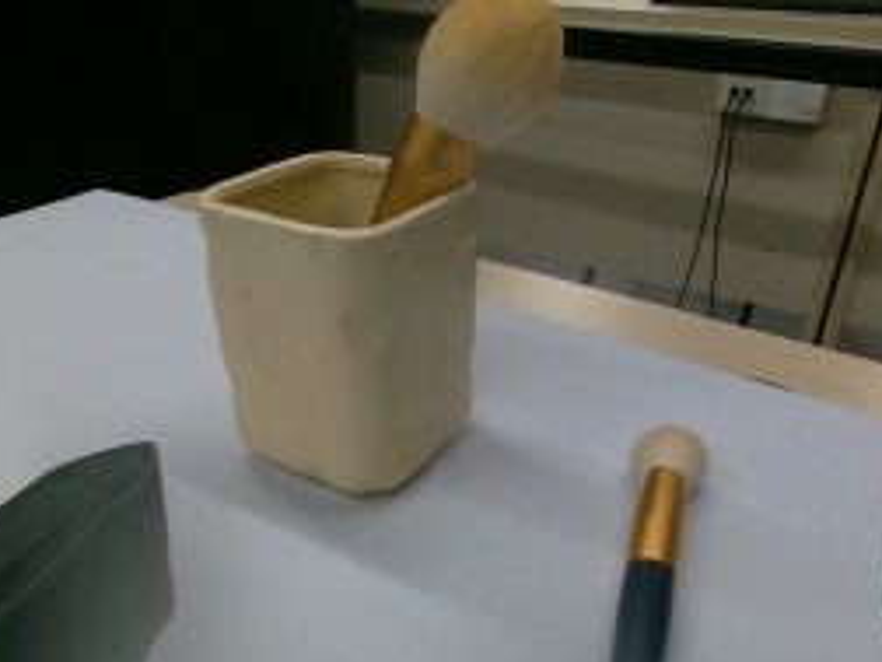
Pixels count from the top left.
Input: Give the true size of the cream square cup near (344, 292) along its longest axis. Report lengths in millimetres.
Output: 136 mm.
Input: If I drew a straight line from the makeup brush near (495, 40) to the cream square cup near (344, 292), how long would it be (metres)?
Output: 0.093 m.
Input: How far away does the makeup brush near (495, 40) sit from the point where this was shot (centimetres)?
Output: 24.0 cm.
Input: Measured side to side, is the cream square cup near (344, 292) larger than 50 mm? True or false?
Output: True.
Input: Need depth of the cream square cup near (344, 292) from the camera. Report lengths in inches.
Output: 9.5 in.
